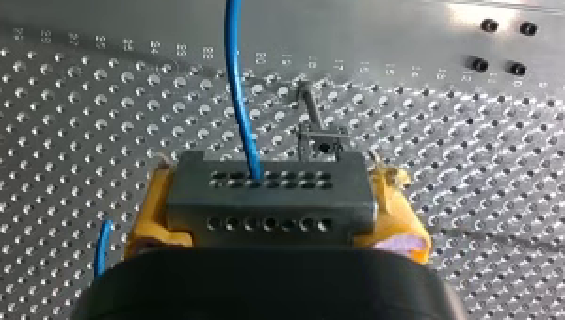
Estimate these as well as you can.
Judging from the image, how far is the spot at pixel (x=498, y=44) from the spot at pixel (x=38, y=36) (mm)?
344 millimetres.
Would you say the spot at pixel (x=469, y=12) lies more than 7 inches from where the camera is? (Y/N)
Y.
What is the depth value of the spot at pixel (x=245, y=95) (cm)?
44 centimetres.
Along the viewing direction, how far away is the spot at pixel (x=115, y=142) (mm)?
449 millimetres.
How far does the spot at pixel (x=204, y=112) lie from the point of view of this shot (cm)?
44 centimetres.
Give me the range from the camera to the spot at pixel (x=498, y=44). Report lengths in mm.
431 millimetres.
